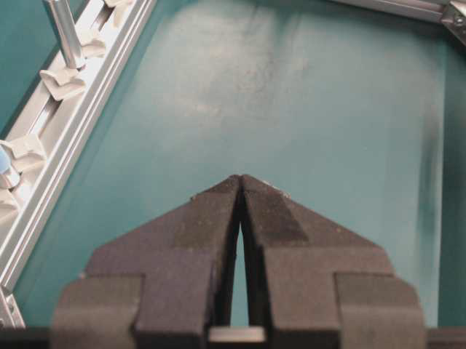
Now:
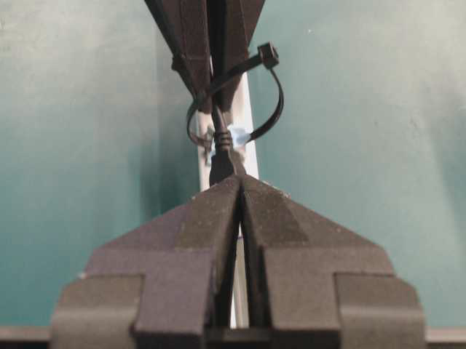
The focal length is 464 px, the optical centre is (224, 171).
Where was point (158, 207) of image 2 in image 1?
[437, 274]
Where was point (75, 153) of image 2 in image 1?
[362, 197]
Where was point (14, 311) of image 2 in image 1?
hidden
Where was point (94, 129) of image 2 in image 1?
[381, 180]
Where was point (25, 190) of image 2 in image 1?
hidden
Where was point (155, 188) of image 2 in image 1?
[435, 254]
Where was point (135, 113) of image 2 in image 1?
[421, 177]
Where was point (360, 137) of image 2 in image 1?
out of view
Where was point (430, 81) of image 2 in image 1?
out of view
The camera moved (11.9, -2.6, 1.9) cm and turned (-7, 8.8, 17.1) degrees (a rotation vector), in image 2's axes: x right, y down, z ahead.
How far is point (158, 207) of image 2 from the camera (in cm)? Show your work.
Match in image 1: (437, 274)
Lens distortion: small
Without the rotation = (437, 274) rotated by (7, -8.8, -17.1) degrees = (366, 160)
Shift in x = 366 - 158 = 208 px
Pixels from centre = 366 - 224 = 142 px
Depth = (focal length * move right - pixels from centre * move ahead) / shift = (464 * 11.9 - 142 * 1.9) / 208 = (5521.6 - 269.8) / 208 = 5251.8 / 208 = 25.2 cm
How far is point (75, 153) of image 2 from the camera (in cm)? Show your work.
Match in image 1: (362, 197)
Lens distortion: small
Without the rotation = (362, 197) rotated by (7, -8.8, -17.1) degrees = (282, 111)
Shift in x = 282 - 75 = 207 px
Pixels from centre = 282 - 224 = 58 px
Depth = (focal length * move right - pixels from centre * move ahead) / shift = (464 * 11.9 - 58 * 1.9) / 207 = (5521.6 - 110.2) / 207 = 5411.4 / 207 = 26.1 cm
